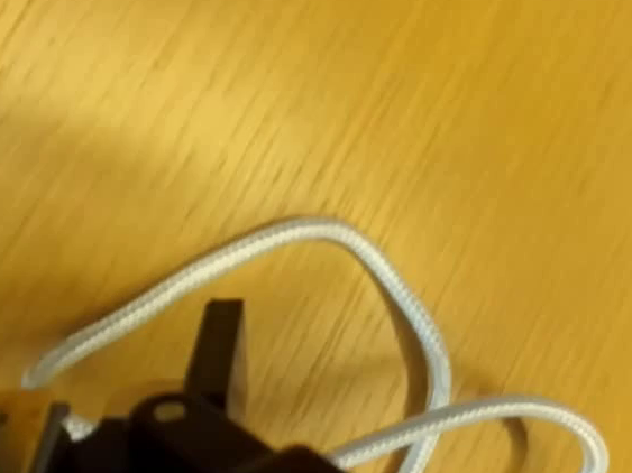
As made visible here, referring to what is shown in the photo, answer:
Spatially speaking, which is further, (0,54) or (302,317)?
(302,317)

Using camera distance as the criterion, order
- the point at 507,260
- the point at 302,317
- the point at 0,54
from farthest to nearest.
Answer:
the point at 507,260 → the point at 302,317 → the point at 0,54

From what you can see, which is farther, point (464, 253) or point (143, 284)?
point (464, 253)

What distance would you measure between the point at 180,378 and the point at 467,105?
113 millimetres

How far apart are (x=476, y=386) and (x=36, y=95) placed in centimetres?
14.8

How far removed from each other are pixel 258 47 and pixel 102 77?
0.04 meters

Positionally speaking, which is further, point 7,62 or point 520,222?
point 520,222

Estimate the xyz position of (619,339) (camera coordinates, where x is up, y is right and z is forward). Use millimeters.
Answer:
(-33, 98, 264)

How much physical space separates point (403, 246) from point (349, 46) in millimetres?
58

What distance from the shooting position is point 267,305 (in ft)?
0.74

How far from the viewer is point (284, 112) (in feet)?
0.73

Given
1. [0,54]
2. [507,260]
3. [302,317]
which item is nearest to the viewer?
[0,54]

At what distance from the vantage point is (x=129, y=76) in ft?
0.69

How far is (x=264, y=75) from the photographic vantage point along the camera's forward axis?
22.2 centimetres

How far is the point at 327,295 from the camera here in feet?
0.76

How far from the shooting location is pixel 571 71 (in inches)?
9.94

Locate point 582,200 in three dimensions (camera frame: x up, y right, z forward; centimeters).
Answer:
(1.1, 8.3, 25.6)

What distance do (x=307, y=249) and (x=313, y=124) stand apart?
0.113 feet

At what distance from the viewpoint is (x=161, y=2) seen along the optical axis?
21.2cm

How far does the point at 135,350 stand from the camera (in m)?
0.21

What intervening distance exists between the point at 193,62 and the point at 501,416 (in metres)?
0.13

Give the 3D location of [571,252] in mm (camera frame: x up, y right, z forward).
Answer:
(-5, 80, 256)

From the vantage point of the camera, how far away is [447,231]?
24.2 cm
